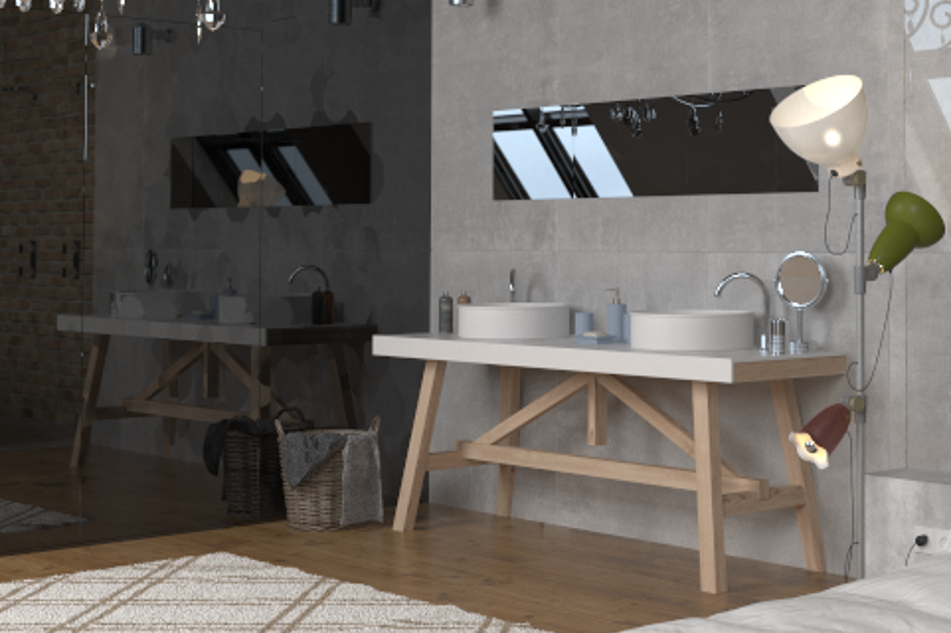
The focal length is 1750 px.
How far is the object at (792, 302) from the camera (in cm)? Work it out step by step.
Edge pixels: (781, 259), (807, 348)
Physical size ≈ 31.6 cm
Size in pixels = √((807 − 781)² + (348 − 259)²) = 93 px
Depth = focal length × physical size / size in pixels = 1750 × 31.6 / 93 = 594.6 cm
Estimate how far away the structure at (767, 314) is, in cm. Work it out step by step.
Edge pixels: (716, 287), (769, 350)
Physical size ≈ 29.0 cm
Size in pixels = √((769 − 716)² + (350 − 287)²) = 82 px
Depth = focal length × physical size / size in pixels = 1750 × 29.0 / 82 = 618.9 cm
